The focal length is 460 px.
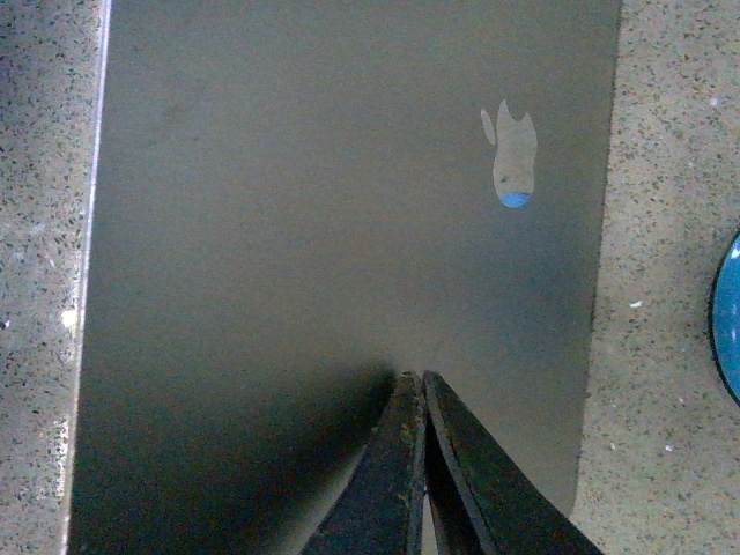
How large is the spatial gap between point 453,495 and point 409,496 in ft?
0.044

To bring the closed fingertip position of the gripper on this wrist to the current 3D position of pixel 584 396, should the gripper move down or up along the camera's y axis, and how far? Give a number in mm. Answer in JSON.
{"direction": "down", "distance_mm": 34}

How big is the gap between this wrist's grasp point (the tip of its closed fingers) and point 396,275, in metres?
0.024

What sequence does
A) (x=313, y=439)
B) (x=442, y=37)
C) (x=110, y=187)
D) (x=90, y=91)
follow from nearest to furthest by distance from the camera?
(x=110, y=187) < (x=313, y=439) < (x=442, y=37) < (x=90, y=91)

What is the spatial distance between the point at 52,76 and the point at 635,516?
36.1cm

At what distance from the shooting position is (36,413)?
0.728ft

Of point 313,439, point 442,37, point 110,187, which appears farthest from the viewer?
point 442,37

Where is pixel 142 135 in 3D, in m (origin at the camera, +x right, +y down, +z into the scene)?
(-0.032, -0.021, 0.065)

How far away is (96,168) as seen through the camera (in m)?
0.061

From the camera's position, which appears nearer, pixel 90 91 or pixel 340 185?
pixel 340 185

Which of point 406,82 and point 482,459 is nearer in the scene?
point 482,459

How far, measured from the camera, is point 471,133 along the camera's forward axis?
12.0cm

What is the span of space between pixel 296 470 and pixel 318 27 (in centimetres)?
8.2

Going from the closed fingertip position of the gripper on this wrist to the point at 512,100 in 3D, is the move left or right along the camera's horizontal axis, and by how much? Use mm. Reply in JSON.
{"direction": "right", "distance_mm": 35}

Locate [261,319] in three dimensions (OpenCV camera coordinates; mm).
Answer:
(-19, 6, 79)

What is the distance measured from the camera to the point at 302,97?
83 millimetres

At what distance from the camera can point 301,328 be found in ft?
0.277

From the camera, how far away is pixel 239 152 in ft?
0.246

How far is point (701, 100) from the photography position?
230 millimetres

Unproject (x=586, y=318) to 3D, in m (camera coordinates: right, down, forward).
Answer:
(0.104, 0.017, 0.221)

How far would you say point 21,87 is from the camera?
22.0cm

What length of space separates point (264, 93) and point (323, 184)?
0.019 metres

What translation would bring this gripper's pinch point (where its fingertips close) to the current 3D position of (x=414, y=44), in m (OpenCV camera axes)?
(0.002, -0.075, 0.001)

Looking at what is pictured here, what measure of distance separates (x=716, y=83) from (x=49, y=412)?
1.212 feet

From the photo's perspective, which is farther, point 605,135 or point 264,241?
point 605,135

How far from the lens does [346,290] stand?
9.2cm

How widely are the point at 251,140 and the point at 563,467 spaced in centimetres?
20.4
